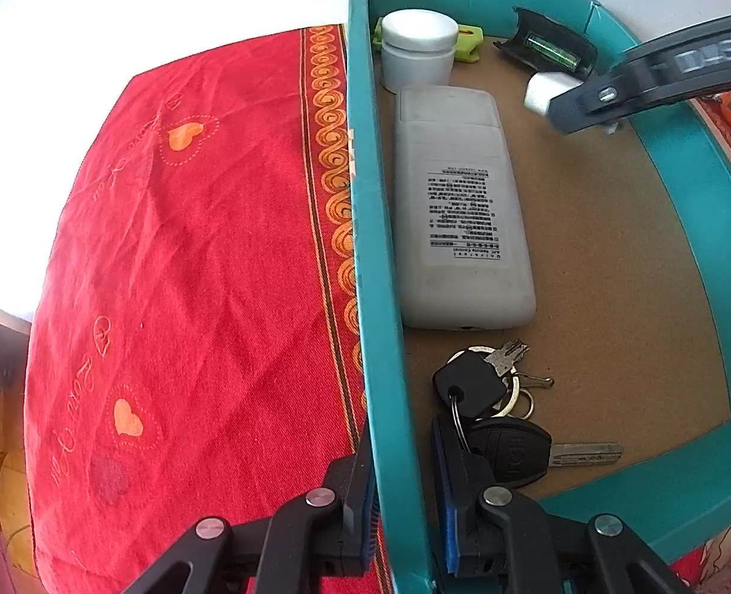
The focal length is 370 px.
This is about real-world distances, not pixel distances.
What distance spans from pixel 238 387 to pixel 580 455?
0.506 feet

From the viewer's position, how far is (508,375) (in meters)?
0.130

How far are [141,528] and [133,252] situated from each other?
6.05 inches

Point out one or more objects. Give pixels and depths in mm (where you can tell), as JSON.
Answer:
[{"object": "white plug adapter", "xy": [544, 92]}, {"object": "black case", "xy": [550, 49]}, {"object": "white jar", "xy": [419, 46], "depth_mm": 163}, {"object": "teal box", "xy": [714, 243]}, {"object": "white remote", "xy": [461, 213], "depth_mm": 143}]

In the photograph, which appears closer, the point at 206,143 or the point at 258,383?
the point at 258,383

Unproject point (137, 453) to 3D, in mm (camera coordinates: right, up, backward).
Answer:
(-120, -74, -146)

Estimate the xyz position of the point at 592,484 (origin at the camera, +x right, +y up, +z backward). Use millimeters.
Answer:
(97, -78, -116)

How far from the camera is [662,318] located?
0.464 ft

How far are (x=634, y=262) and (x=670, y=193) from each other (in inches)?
2.95

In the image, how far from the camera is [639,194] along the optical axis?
170mm

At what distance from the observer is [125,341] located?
6.45 inches

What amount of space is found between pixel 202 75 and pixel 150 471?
11.93 inches

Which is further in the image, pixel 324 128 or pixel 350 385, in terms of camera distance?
pixel 324 128

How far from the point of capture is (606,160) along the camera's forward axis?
179 millimetres

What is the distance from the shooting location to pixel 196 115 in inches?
8.91

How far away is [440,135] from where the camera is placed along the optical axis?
0.159 m

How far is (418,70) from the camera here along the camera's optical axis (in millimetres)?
178
